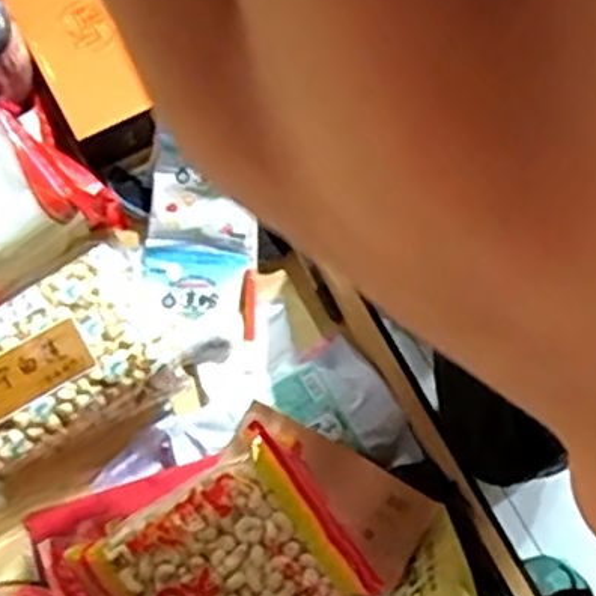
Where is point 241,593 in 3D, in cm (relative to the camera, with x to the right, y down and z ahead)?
(-3.9, 20.6, 65.1)

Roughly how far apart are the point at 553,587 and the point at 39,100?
908 millimetres

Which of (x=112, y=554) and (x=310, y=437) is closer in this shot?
(x=112, y=554)

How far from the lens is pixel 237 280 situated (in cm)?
82.7

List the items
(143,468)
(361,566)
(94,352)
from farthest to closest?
(143,468), (94,352), (361,566)

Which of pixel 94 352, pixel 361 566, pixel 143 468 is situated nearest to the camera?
pixel 361 566

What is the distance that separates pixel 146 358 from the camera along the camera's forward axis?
73.9cm

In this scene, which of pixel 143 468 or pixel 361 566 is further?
pixel 143 468

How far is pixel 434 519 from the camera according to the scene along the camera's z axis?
752mm

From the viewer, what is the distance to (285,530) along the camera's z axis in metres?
0.65

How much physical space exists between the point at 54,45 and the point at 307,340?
33.3cm

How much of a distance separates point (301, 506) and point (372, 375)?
19.6 cm

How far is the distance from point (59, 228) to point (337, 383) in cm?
27.1

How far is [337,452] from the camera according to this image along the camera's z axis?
0.77 meters

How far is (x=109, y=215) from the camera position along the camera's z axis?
81.3 cm

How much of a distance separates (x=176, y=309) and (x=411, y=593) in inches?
12.41

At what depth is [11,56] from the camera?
29.88 inches

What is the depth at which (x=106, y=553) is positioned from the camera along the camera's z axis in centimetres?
66.9

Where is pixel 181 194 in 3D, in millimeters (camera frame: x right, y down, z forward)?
(-102, -91, 817)

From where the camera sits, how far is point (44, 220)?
77.3 cm

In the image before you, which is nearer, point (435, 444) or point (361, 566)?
point (361, 566)

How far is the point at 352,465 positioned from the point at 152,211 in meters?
0.28

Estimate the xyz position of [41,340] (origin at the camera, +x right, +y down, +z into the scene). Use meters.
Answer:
(-0.196, 0.033, 0.726)
